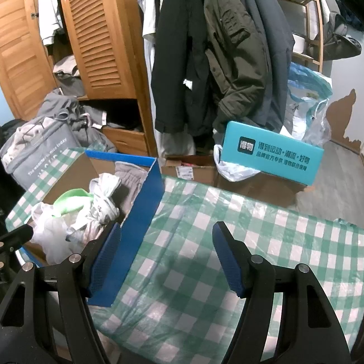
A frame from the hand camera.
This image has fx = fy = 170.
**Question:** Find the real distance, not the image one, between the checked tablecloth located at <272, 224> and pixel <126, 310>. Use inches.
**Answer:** Around 13.8 inches, point to point.

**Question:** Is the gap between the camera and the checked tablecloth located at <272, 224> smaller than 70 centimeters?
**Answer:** Yep.

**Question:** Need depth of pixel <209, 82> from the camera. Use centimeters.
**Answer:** It's about 51.5 centimeters away.

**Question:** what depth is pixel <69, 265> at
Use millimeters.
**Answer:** That's 62 millimeters.

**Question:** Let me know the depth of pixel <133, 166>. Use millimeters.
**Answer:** Depth: 335 millimeters.

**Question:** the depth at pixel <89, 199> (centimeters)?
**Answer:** I'd say 29.9 centimeters.

